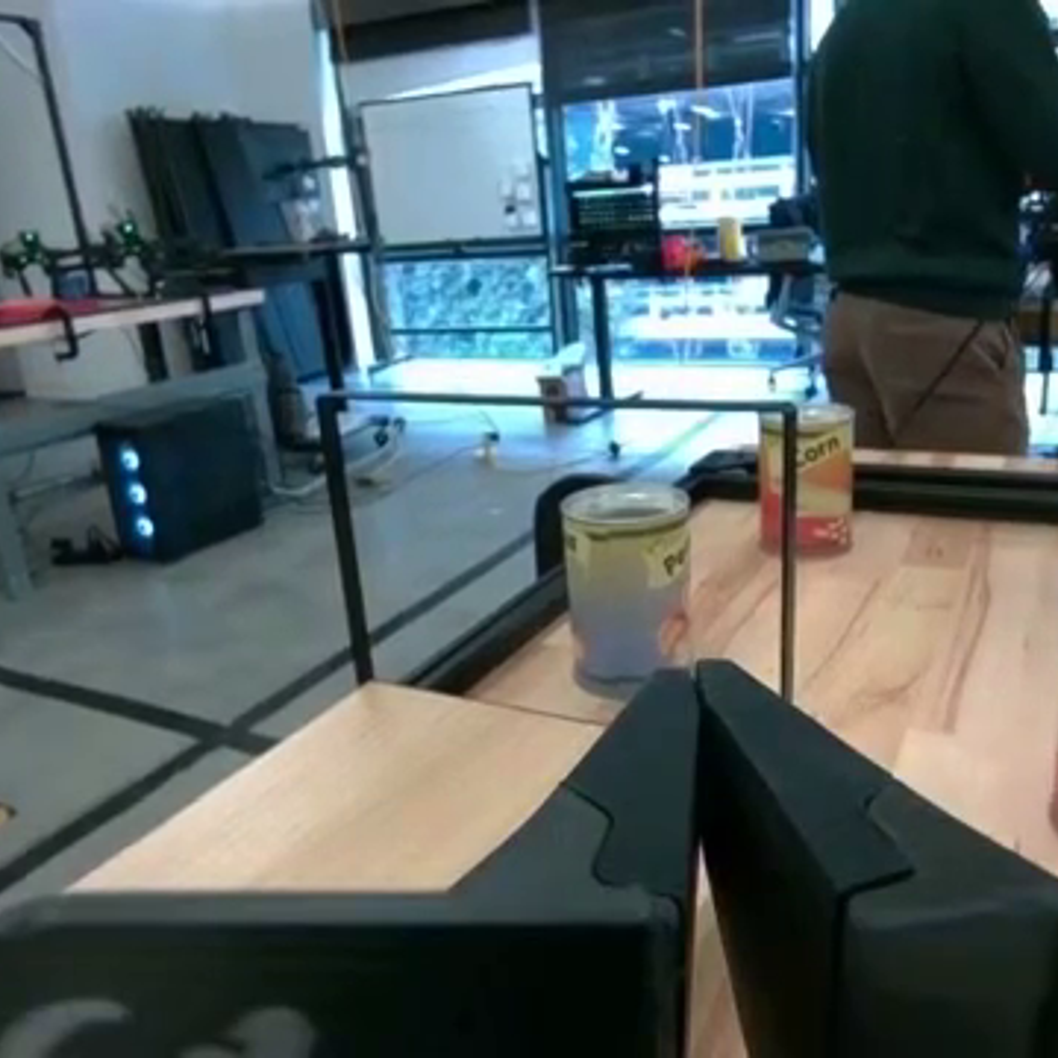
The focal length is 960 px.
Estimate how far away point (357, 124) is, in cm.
484.0
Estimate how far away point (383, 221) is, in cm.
496.6
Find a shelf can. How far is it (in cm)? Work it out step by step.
Location: (627, 518)
Endpoints: (567, 593), (688, 585)
Size in pixels = √((688 − 567)² + (593 − 585)²) = 121 px
Physical size ≈ 6.3 cm
Distance from the camera = focal length × physical size ÷ size in pixels = 960 × 6.3 ÷ 121 = 50.0 cm
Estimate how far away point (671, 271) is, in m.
4.15
